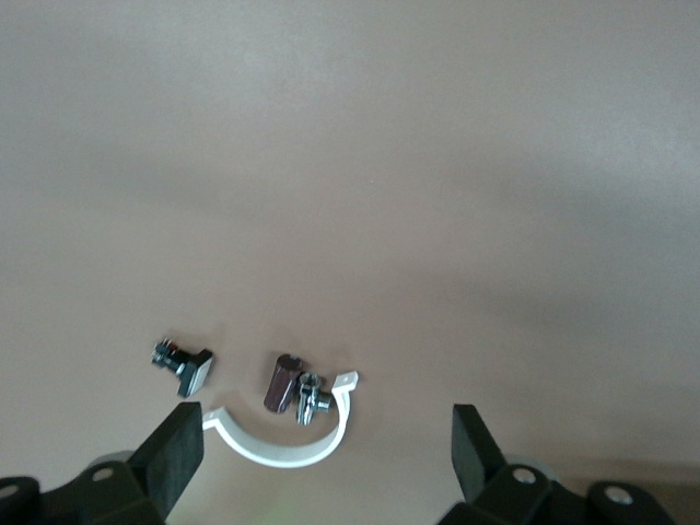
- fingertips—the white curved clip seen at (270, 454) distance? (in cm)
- Close to 39.2 centimeters.
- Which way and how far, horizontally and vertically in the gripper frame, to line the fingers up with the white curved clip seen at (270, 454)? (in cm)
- Shift 9.0 centimeters left and 19.3 centimeters down.
